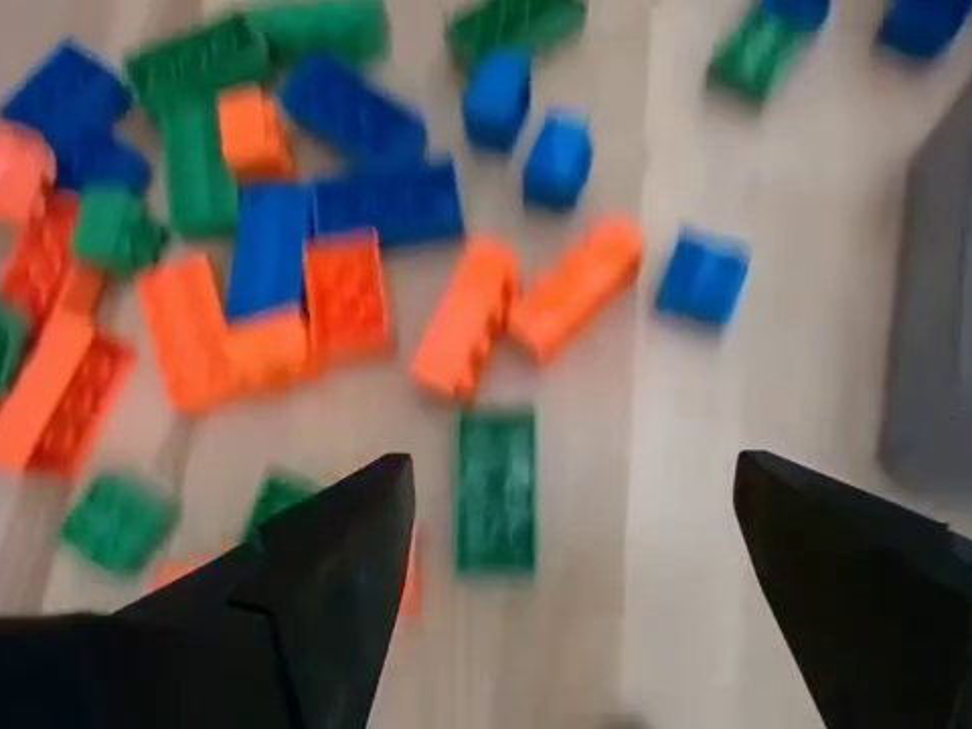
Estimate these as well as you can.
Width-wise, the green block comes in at 3.1 centimeters.
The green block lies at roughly 25.2 centimeters from the camera.
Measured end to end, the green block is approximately 6.4 centimeters.
